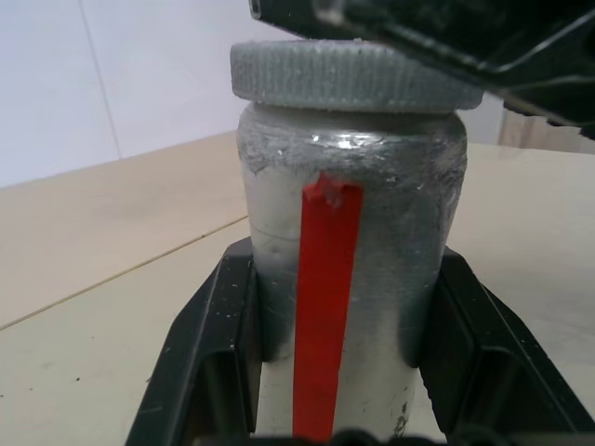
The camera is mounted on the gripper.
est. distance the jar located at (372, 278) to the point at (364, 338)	0.5 inches
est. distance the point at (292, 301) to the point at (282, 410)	1.3 inches
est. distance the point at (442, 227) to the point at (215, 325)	1.7 inches
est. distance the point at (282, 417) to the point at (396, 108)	2.9 inches
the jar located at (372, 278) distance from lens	2.5 inches
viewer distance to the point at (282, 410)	3.3 inches
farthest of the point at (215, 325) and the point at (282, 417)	the point at (282, 417)
